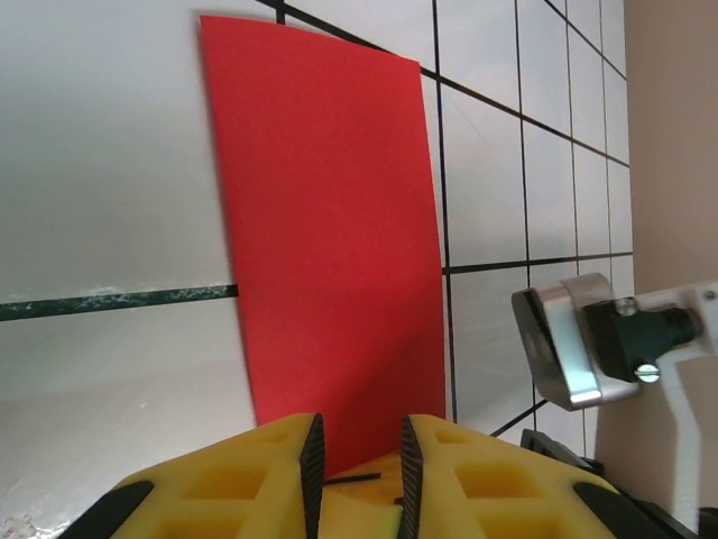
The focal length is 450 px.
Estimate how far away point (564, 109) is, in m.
0.361
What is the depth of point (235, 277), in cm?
14.3
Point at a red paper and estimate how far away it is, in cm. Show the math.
Location: (320, 128)
Endpoints: (308, 33), (364, 459)
Apparent span = sqrt((364 - 308)**2 + (459 - 33)**2) = 430 px
True span ~ 16.9 cm
Distance = focal length * true span / apparent span = 450 * 16.9 / 430 = 17.7 cm
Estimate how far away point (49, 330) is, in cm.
10.7
